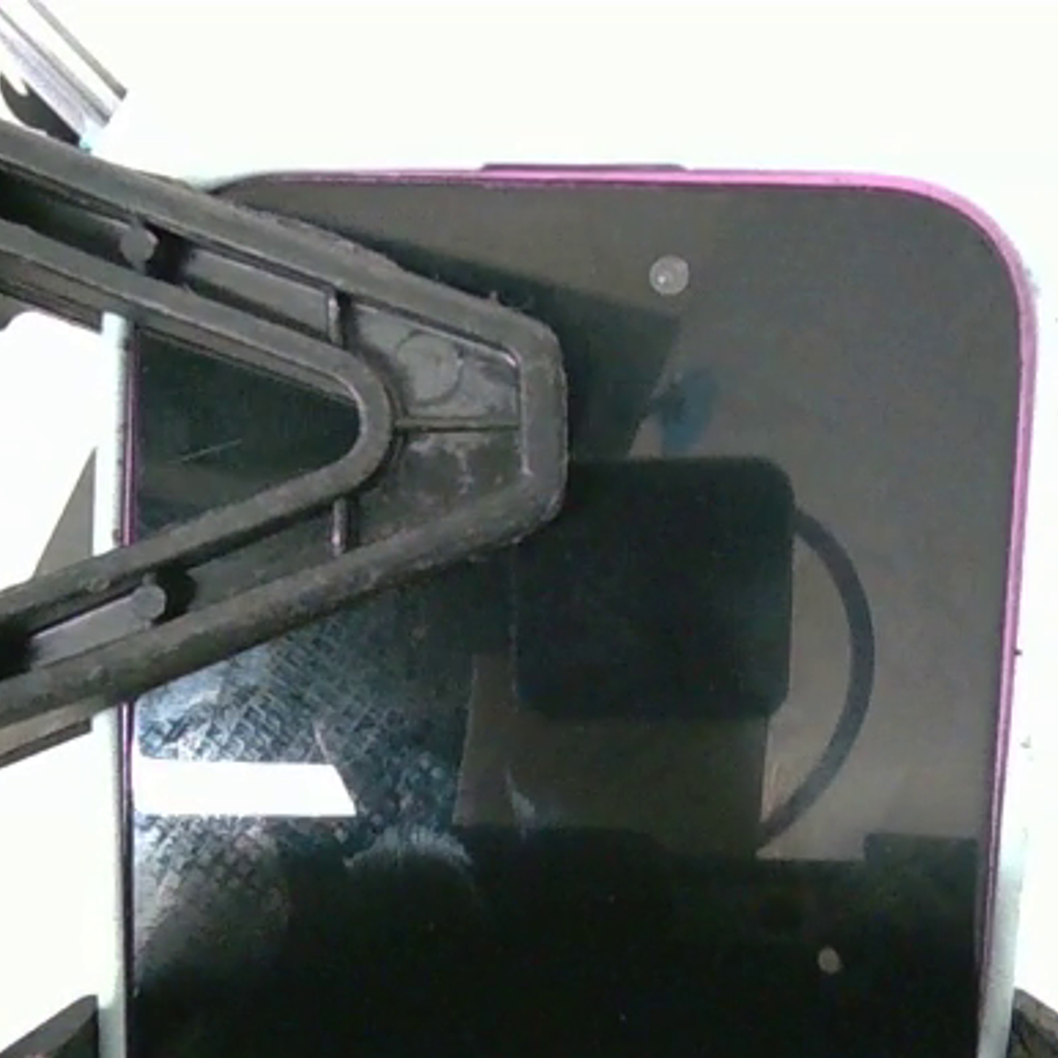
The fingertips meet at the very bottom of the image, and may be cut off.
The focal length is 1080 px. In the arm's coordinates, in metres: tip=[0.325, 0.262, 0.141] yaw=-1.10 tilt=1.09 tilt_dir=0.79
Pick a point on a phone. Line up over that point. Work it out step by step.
Phone: at (738, 908)
Where the gripper would land: (551, 1051)
Error right in the picture ≈ 0.020 m
Error up in the picture ≈ 0.009 m
Picture right, in the arm's axes = (cos(yaw), sin(yaw)) = (cos(-1.10), sin(-1.10)) = (0.454, -0.891)
Picture up, in the arm's axes = (-sin(yaw), cos(yaw)) = (0.891, 0.454)
Move = error right × picture right + error up × picture up = 0.020 × (0.454, -0.891) + 0.009 × (0.891, 0.454) = (0.017, -0.014) m
New position = tip + move = (0.325, 0.262) + (0.017, -0.014) = (0.342, 0.248) m
Length of the move = √(0.017² + (-0.014)²) = 0.022 m
Lined up already (within 0.02 m)? 0.022 ≥ 0.02, so no
